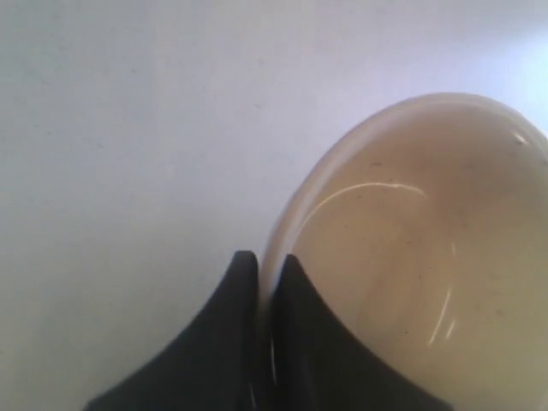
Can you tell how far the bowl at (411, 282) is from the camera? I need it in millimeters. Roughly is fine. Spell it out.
one hundred sixty-six millimetres
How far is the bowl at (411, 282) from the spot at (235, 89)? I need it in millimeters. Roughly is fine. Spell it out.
one hundred fifteen millimetres
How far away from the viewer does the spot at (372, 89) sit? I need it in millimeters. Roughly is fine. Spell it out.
two hundred forty-six millimetres
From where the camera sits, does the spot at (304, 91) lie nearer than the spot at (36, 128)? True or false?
false
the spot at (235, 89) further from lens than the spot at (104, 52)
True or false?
true
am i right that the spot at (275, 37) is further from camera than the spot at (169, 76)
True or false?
true
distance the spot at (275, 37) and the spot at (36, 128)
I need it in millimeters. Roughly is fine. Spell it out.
one hundred twenty millimetres
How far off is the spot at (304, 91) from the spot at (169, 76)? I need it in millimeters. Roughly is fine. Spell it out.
seventy-two millimetres
